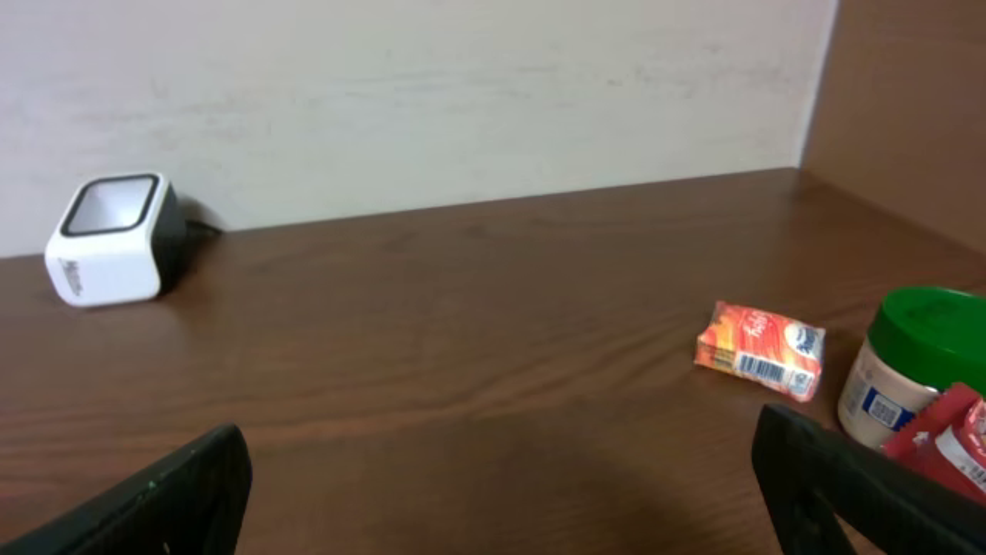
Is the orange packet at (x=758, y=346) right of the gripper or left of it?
right
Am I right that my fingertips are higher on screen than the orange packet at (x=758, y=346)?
no
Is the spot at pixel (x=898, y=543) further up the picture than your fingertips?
no
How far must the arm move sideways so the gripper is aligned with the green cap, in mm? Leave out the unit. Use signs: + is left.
-220
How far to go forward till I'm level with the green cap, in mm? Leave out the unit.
145
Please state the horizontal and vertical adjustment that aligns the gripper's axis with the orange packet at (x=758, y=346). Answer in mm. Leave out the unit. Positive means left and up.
-180, -111
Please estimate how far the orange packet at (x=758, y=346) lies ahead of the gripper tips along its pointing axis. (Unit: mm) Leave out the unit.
214
